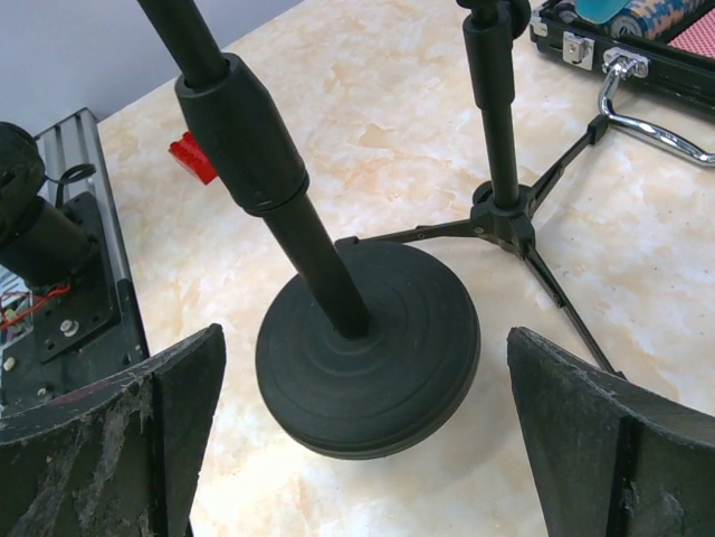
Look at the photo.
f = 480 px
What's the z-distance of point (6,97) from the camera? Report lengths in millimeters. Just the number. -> 611
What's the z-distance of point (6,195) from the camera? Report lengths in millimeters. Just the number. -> 356
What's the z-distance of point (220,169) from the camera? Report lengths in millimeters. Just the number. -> 139
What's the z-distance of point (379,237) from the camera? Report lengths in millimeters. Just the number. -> 331
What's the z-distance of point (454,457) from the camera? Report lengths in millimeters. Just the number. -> 250
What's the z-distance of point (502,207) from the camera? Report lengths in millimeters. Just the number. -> 274
